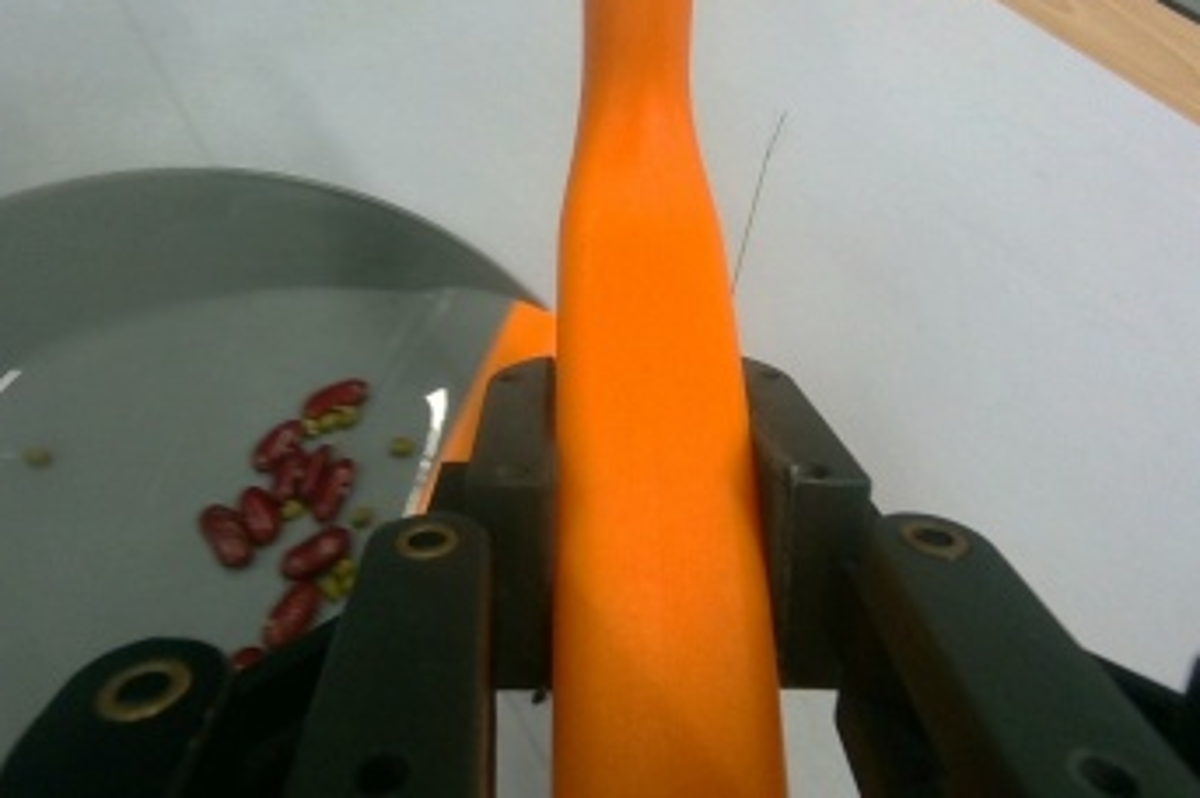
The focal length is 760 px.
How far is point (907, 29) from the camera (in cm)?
28.9
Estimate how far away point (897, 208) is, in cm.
24.0
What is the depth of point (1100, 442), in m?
0.198
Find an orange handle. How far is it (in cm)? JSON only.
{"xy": [662, 673], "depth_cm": 7.3}
